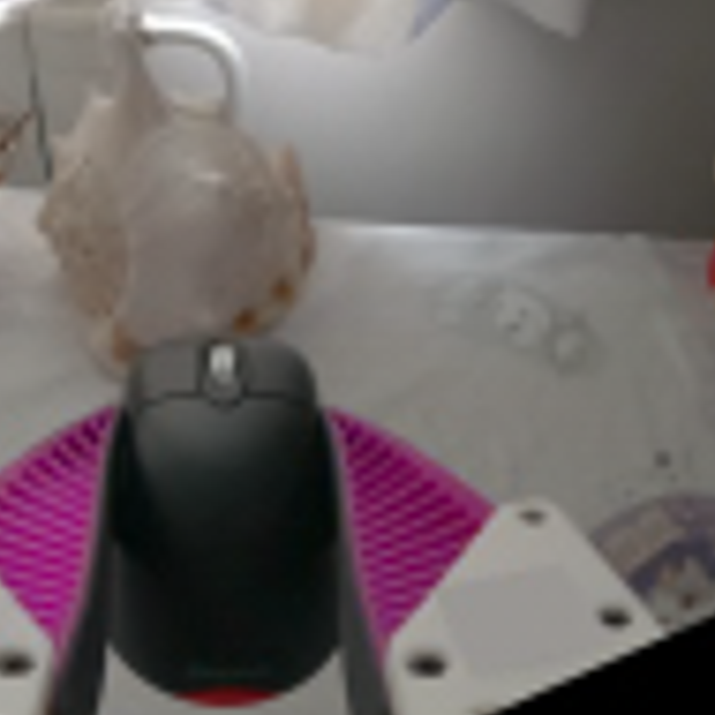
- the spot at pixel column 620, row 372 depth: 460mm
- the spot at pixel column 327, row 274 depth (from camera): 496mm
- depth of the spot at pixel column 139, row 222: 356mm
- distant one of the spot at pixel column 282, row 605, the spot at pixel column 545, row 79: the spot at pixel column 545, row 79
